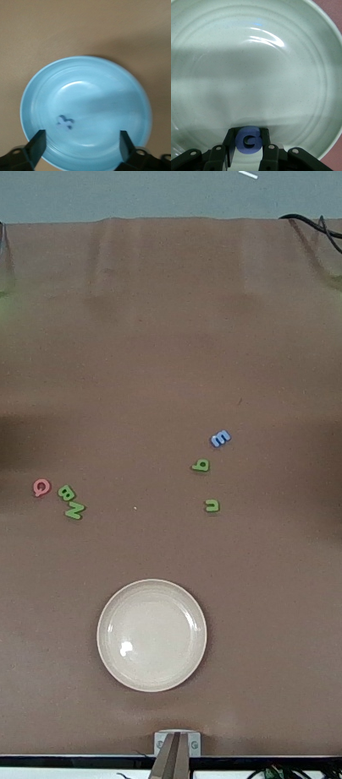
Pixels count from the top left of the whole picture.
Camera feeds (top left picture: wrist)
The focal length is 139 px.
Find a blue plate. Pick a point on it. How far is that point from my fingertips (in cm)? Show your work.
Where the fingertips would meet: pixel (82, 139), depth ≈ 16.4 cm
Blue plate: pixel (93, 92), depth ≈ 22.0 cm
Ahead = object depth - fingertip depth = 22.0 - 16.4 = 5.6 cm
Right of the fingertips ≈ 1.4 cm
Down from the fingertips ≈ -5.3 cm
Total distance = √(ahead² + right² + down²) = √(5.6² + 1.4² + (-5.3)²) = 7.8 cm
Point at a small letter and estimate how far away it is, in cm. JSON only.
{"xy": [65, 122], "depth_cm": 23.0}
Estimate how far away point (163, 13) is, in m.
0.189
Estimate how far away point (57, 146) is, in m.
0.248
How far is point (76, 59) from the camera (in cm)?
19.0
